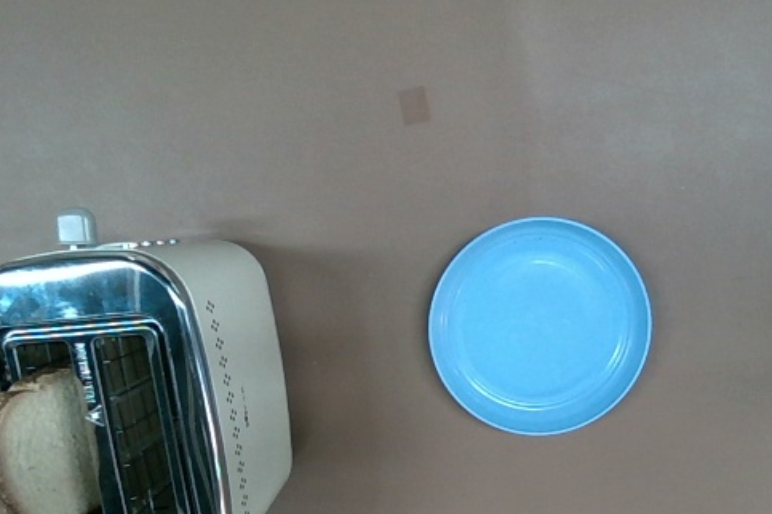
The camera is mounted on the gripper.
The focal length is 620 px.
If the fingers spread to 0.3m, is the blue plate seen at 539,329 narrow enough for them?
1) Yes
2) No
1) Yes
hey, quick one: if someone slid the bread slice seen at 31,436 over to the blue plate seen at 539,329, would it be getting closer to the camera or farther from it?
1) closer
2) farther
2) farther
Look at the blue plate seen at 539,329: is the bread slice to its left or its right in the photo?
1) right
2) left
2) left
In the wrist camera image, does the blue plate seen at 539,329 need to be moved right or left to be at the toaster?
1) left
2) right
1) left
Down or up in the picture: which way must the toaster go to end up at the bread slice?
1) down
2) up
1) down
